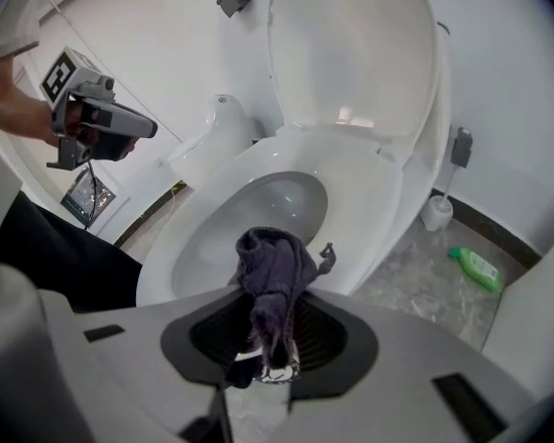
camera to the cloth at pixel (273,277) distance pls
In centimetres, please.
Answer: ~9.6 centimetres.
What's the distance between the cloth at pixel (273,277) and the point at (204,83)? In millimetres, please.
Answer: ~1918 millimetres.
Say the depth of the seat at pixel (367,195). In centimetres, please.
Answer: ~17.0 centimetres.
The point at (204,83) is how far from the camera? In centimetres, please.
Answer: ~111.4 centimetres.
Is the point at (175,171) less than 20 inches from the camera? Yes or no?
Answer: No.
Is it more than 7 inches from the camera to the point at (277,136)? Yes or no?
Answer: Yes.
